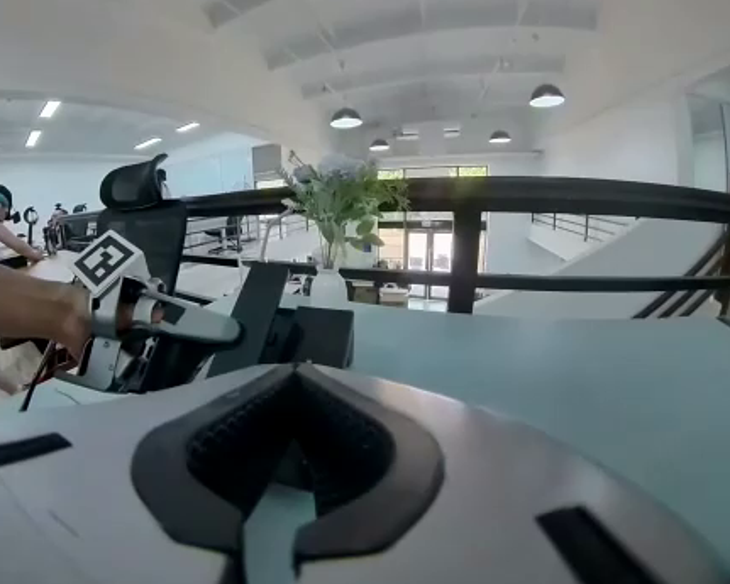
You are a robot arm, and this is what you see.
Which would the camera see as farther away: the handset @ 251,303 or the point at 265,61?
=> the point at 265,61
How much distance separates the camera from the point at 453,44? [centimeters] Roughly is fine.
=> about 301 centimeters
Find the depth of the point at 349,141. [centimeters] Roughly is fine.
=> about 588 centimeters
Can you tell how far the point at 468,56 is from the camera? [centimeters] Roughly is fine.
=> about 330 centimeters
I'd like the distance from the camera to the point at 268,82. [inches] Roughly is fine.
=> about 136 inches
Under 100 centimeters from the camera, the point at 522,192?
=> yes
